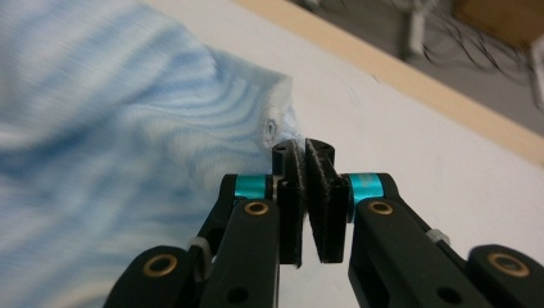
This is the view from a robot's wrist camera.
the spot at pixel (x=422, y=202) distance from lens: 8 inches
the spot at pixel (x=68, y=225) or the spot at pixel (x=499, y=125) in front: the spot at pixel (x=68, y=225)
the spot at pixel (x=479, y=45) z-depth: 69 inches
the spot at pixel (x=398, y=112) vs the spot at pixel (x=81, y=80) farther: the spot at pixel (x=398, y=112)
